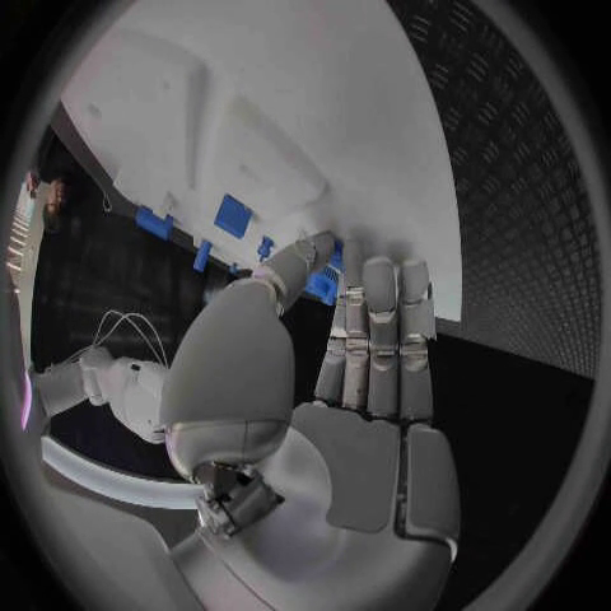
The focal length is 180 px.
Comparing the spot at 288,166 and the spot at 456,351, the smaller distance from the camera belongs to the spot at 288,166.
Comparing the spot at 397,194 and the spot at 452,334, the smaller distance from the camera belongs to the spot at 397,194.
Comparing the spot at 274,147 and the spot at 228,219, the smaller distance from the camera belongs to the spot at 274,147.
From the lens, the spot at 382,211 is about 7.7 centimetres away.
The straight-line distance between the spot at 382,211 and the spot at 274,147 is 5.6 centimetres.
